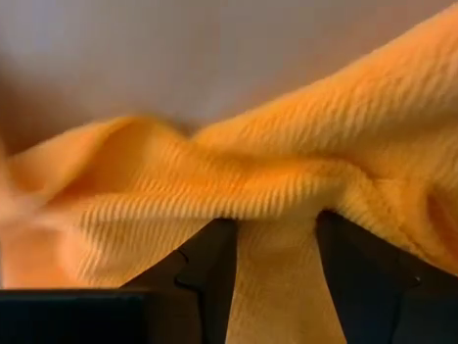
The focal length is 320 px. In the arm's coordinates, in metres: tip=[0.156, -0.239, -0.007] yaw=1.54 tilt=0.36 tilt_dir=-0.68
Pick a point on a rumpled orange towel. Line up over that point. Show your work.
Rumpled orange towel: pixel (330, 177)
Going straight down, the gripper lands at: (283, 225)
Error right in the image ≈ 0.012 m
Error up in the image ≈ 0.023 m
Image right, in the arm's axes = (cos(yaw), sin(yaw)) = (cos(1.54), sin(1.54)) = (0.031, 1.000)
Image up, in the arm's axes = (-sin(yaw), cos(yaw)) = (-1.000, 0.031)
Move = error right × image right + error up × image up = 0.012 × (0.031, 1.000) + 0.023 × (-1.000, 0.031) = (-0.023, 0.013) m
Goal = tip + move = (0.156, -0.239) + (-0.023, 0.013) = (0.133, -0.226) m
Distance to move = √((-0.023)² + 0.013²) = 0.026 m
Lined up before moving (within 0.02 m)? 0.026 ≥ 0.02, so no
